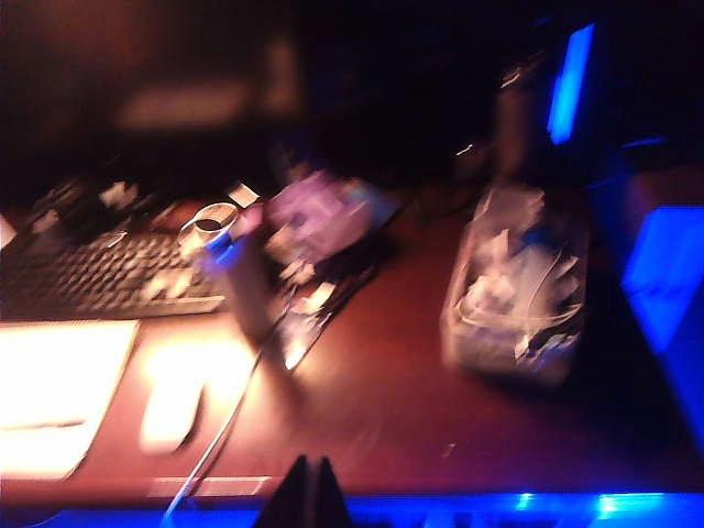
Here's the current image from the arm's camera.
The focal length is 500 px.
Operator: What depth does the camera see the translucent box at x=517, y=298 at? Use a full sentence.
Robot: Seen from the camera, the translucent box at x=517, y=298 lies at a depth of 0.617 m.
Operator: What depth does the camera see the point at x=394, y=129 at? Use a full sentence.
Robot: Seen from the camera, the point at x=394, y=129 lies at a depth of 1.047 m.
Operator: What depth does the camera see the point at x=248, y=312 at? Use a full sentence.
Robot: Seen from the camera, the point at x=248, y=312 lies at a depth of 0.678 m.
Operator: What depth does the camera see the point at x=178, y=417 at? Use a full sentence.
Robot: Seen from the camera, the point at x=178, y=417 lies at a depth of 0.645 m.
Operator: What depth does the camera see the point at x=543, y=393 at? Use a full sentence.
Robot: Seen from the camera, the point at x=543, y=393 lies at a depth of 0.615 m.
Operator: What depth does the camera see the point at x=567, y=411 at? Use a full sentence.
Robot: Seen from the camera, the point at x=567, y=411 lies at a depth of 0.595 m.
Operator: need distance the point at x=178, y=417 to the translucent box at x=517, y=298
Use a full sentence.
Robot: The vector from the point at x=178, y=417 to the translucent box at x=517, y=298 has a length of 0.455 m.
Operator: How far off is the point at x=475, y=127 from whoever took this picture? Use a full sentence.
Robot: In camera coordinates, the point at x=475, y=127 has a depth of 1.022 m.
